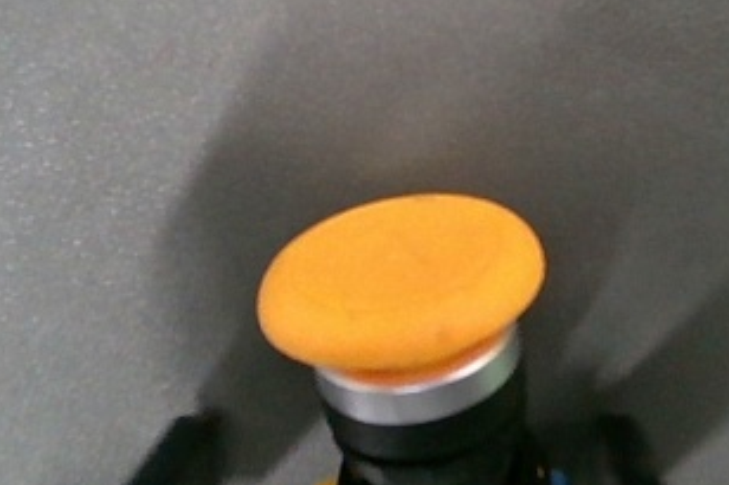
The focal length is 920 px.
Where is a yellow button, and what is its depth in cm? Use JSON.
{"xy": [401, 285], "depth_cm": 11.9}
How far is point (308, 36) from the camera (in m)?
0.13
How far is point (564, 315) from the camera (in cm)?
14.4
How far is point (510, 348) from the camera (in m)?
0.12
